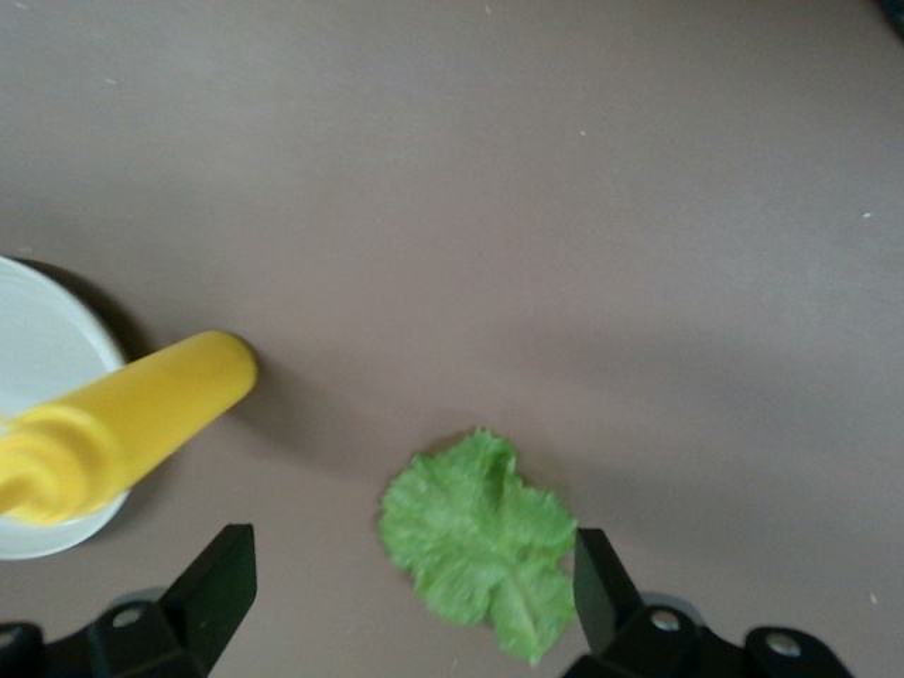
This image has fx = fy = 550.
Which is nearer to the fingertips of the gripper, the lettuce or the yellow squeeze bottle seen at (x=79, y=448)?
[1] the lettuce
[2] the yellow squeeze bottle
2
